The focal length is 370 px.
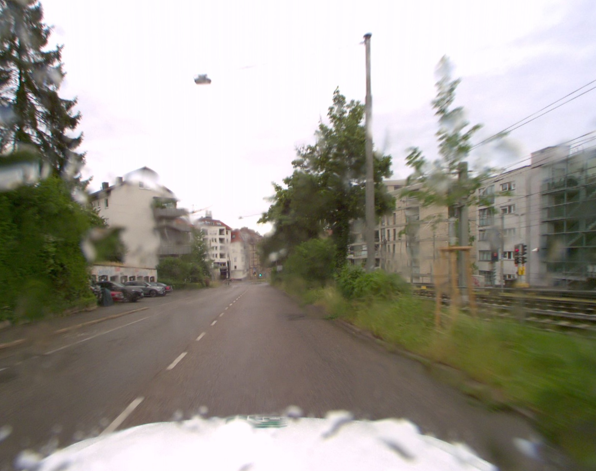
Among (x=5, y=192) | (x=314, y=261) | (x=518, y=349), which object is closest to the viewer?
(x=518, y=349)

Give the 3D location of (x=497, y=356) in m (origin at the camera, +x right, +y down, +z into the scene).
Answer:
(2.58, 1.59, 5.12)

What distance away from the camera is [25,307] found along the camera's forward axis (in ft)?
39.3

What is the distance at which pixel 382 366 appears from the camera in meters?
6.17

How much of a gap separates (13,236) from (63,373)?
889 centimetres

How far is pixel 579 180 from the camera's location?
39.6m

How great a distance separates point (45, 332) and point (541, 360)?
39.5 feet

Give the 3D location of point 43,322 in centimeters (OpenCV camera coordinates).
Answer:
(-984, 325, 1282)

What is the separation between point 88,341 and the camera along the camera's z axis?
351 inches

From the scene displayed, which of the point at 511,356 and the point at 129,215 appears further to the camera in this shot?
the point at 129,215

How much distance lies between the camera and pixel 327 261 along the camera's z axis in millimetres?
22712

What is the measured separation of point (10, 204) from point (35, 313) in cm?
404

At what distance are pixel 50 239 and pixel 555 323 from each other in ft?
52.8

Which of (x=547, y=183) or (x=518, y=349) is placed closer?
(x=518, y=349)

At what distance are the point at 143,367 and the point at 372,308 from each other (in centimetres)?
678

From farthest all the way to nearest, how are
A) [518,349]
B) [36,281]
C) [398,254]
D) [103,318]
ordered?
1. [398,254]
2. [103,318]
3. [36,281]
4. [518,349]

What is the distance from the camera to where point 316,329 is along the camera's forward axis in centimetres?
1045

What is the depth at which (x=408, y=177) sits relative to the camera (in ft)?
27.0

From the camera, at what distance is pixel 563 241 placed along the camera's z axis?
136ft

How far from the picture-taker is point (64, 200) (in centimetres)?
1595

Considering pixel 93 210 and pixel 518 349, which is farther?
pixel 93 210

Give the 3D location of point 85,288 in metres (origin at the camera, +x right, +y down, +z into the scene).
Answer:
(-10.95, 2.66, 17.56)

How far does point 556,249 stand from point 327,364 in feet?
141
